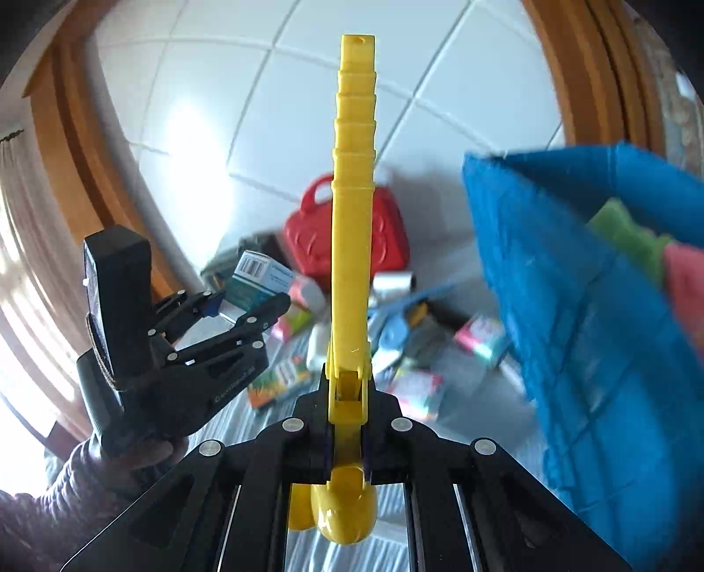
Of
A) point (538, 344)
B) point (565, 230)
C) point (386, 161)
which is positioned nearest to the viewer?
point (565, 230)

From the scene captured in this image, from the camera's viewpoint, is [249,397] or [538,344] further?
[249,397]

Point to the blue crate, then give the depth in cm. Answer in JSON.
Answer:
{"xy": [572, 316], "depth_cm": 15.0}

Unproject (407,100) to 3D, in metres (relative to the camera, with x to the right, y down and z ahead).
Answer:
(0.161, -0.537, 0.572)

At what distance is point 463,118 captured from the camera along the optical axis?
0.577 meters

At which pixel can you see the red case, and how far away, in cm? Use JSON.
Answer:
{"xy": [387, 237], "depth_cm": 64.7}

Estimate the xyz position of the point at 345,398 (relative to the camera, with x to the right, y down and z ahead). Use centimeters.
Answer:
(-0.1, 3.4, 9.0)

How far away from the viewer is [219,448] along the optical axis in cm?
6.7

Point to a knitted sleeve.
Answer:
(66,489)

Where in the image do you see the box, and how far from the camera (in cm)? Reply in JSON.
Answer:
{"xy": [260, 281], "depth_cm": 21.0}

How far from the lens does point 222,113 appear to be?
2.030 feet

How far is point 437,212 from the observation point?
0.769 metres

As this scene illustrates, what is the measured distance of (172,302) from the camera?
19.5 cm

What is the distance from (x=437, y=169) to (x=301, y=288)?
510 mm

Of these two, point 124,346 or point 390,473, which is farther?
point 124,346

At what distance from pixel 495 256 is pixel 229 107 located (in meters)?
0.812

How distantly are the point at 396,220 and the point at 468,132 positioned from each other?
35.4 centimetres

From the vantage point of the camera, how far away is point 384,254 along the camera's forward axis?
0.673 meters

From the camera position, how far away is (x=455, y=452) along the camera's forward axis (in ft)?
0.229

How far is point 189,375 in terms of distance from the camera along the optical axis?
0.124m

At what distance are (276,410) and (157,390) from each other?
44.7 centimetres
